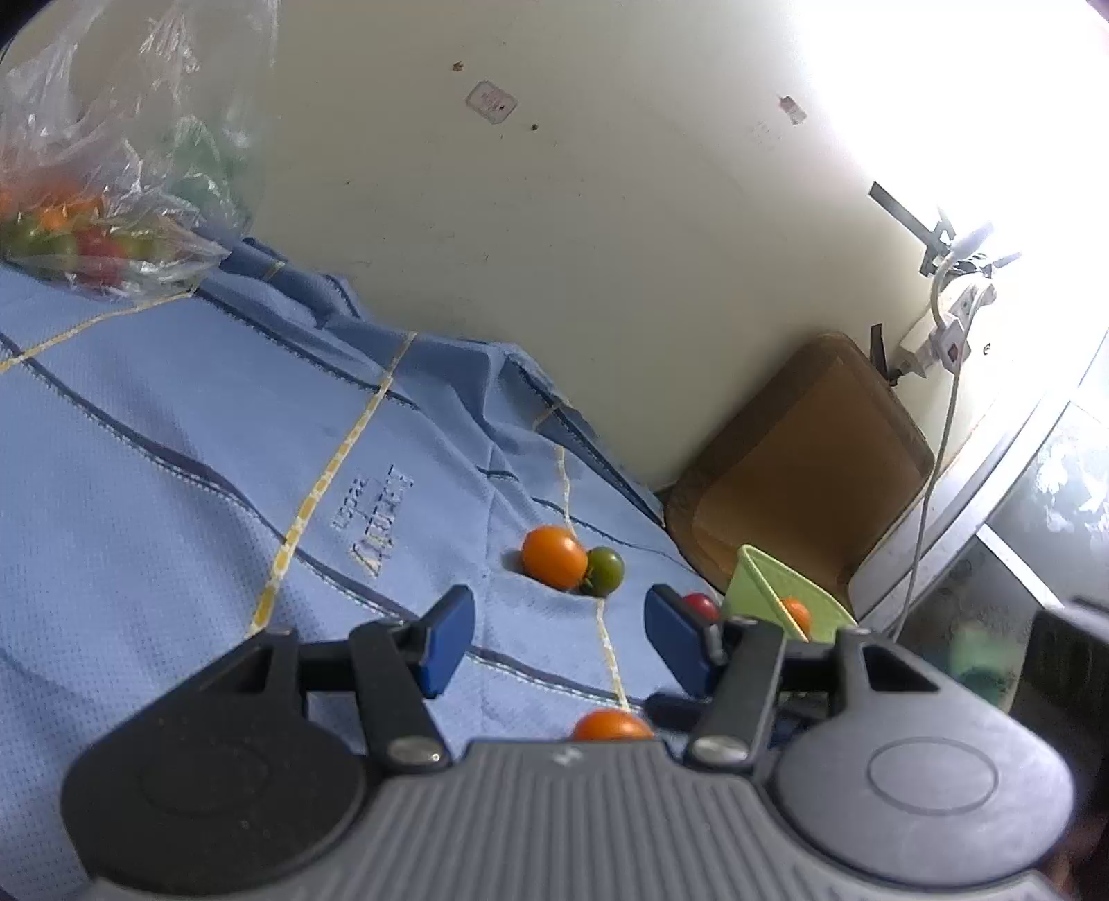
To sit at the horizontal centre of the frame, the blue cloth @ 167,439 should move right.
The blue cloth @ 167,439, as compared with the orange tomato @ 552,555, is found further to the left in the image.
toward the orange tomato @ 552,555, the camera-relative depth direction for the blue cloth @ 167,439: farther
